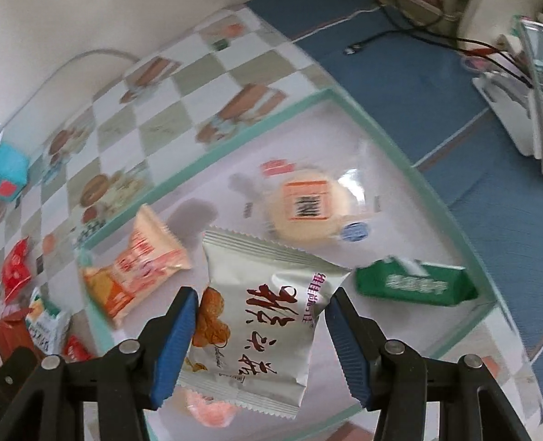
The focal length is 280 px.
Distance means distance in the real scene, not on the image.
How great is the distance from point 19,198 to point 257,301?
19.44 inches

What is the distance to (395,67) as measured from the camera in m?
0.264

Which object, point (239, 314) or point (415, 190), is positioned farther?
point (415, 190)

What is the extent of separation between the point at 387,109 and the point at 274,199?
0.156 meters

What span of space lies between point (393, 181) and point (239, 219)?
0.439 ft

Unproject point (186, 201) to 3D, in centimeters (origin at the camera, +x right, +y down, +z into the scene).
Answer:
(-8.0, -1.8, 25.5)

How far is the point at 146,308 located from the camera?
227 mm

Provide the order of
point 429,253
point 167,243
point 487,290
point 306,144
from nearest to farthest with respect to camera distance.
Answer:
point 487,290, point 429,253, point 167,243, point 306,144

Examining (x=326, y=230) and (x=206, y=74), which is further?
(x=206, y=74)

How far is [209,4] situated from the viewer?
355 millimetres

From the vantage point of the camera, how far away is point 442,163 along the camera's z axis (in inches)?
8.59

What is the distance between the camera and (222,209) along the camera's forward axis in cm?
24.4

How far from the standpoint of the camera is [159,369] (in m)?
0.068

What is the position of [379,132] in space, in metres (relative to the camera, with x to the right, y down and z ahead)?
(0.088, -0.071, 0.209)

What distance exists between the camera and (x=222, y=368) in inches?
4.39

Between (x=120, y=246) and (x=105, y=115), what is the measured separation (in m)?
0.221

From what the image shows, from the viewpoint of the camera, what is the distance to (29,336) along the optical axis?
218 mm

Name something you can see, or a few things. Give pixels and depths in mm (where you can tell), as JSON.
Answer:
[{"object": "clear tray", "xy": [414, 166]}, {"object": "silver packet", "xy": [266, 322], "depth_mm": 108}]
